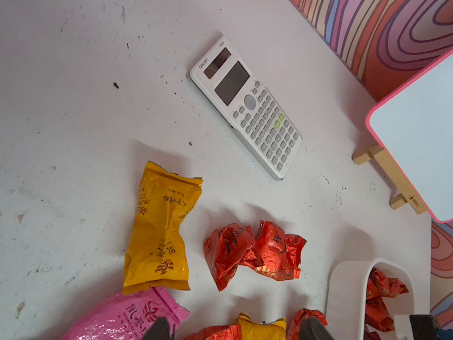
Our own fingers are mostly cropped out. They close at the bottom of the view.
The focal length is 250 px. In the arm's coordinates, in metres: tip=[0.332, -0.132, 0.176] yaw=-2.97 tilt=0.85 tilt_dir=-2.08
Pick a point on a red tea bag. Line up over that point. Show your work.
Red tea bag: pixel (230, 240)
Spot straight below the gripper: (143, 282)
Error right in the picture ~ 0.089 m
Error up in the picture ~ 0.029 m
Picture right, in the arm's axes = (cos(yaw), sin(yaw)) = (cos(-2.97), sin(-2.97)) = (-0.985, -0.171)
Picture up, in the arm's axes = (-sin(yaw), cos(yaw)) = (0.171, -0.985)
Move = error right * picture right + error up * picture up = 0.089 * (-0.985, -0.171) + 0.029 * (0.171, -0.985) = (-0.083, -0.044) m
Goal = tip + move = (0.332, -0.132) + (-0.083, -0.044) = (0.249, -0.176) m
Length of the move = sqrt((-0.083)**2 + (-0.044)**2) = 0.094 m
Lined up before the move (within 0.02 m)? 0.094 >= 0.02, so no
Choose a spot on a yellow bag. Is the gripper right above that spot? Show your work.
Yellow bag: pixel (168, 193)
Spot straight below the gripper: (143, 282)
Error right in the picture ~ 0.016 m
Error up in the picture ~ 0.067 m
Picture right, in the arm's axes = (cos(yaw), sin(yaw)) = (cos(-2.97), sin(-2.97)) = (-0.985, -0.171)
Picture up, in the arm's axes = (-sin(yaw), cos(yaw)) = (0.171, -0.985)
Move = error right * picture right + error up * picture up = 0.016 * (-0.985, -0.171) + 0.067 * (0.171, -0.985) = (-0.004, -0.069) m
Goal = tip + move = (0.332, -0.132) + (-0.004, -0.069) = (0.328, -0.201) m
Length of the move = sqrt((-0.004)**2 + (-0.069)**2) = 0.069 m
Lined up (within 0.02 m)? 0.069 >= 0.02, so no
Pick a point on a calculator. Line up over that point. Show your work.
Calculator: pixel (222, 75)
Spot straight below the gripper: (143, 282)
Error right in the picture ~ 0.086 m
Error up in the picture ~ 0.209 m
Picture right, in the arm's axes = (cos(yaw), sin(yaw)) = (cos(-2.97), sin(-2.97)) = (-0.985, -0.171)
Picture up, in the arm's axes = (-sin(yaw), cos(yaw)) = (0.171, -0.985)
Move = error right * picture right + error up * picture up = 0.086 * (-0.985, -0.171) + 0.209 * (0.171, -0.985) = (-0.049, -0.221) m
Goal = tip + move = (0.332, -0.132) + (-0.049, -0.221) = (0.283, -0.353) m
Length of the move = sqrt((-0.049)**2 + (-0.221)**2) = 0.226 m
Lined up before the move (within 0.02 m)? 0.226 >= 0.02, so no
